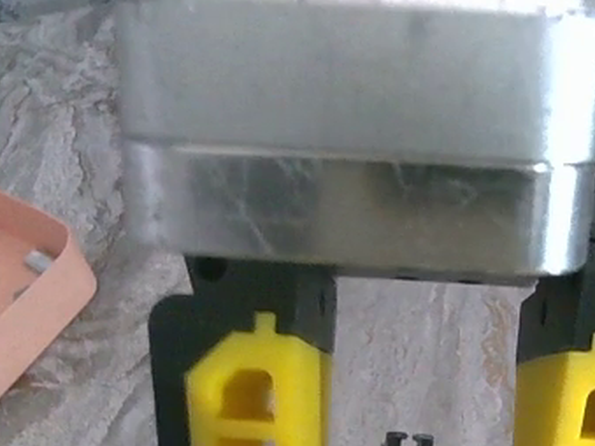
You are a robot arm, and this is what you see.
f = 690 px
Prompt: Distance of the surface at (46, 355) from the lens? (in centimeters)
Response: 41.4

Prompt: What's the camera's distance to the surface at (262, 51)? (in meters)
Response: 0.058

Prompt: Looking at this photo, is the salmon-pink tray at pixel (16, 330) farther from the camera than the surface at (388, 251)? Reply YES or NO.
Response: YES

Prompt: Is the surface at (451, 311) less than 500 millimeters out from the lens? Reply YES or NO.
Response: YES

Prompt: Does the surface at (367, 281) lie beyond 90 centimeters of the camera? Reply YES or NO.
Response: NO

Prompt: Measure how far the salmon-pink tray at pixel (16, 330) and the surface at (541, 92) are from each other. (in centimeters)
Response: 38.4

